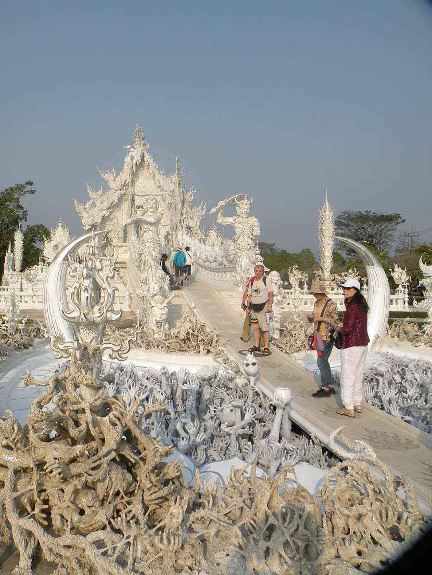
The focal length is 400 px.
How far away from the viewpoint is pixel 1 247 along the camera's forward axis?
3666 cm

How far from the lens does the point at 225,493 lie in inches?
98.7

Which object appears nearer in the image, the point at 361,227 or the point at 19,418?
the point at 19,418

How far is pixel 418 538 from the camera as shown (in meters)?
1.99

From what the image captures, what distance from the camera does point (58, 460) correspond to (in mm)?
2328

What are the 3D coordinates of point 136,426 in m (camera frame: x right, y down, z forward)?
(-0.52, 0.91, 2.64)

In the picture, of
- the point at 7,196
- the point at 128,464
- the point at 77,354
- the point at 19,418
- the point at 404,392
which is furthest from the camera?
the point at 7,196

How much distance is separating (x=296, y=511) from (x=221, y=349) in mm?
4718

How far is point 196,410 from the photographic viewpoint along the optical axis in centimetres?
490

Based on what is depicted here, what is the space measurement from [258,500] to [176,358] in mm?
4529

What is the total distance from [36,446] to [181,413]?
2433 mm

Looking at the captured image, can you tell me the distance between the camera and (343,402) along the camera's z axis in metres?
4.31

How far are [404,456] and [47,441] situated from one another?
9.13 feet

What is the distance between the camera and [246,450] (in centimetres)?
398

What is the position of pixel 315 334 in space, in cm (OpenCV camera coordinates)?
(123, 58, 496)

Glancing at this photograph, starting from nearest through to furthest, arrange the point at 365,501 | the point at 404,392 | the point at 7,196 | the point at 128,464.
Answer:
1. the point at 365,501
2. the point at 128,464
3. the point at 404,392
4. the point at 7,196

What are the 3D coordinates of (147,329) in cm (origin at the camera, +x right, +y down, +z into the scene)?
(-130, 81, 766)

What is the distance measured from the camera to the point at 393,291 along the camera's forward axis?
79.7ft

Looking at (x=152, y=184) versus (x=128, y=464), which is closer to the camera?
(x=128, y=464)

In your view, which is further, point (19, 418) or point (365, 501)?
point (19, 418)

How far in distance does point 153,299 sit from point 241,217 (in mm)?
4608

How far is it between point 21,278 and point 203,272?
32.1ft

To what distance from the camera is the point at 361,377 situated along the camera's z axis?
423cm
